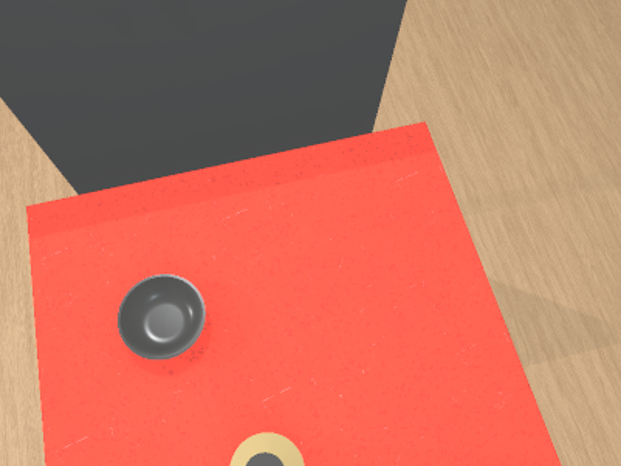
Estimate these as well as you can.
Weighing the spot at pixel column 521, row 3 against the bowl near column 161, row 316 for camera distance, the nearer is the bowl near column 161, row 316.
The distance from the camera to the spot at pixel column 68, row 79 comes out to 66.7 cm.
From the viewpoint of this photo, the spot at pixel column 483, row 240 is 140.2 cm away.
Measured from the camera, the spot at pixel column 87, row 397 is 54.7 cm away.
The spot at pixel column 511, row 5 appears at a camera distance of 172.4 cm.
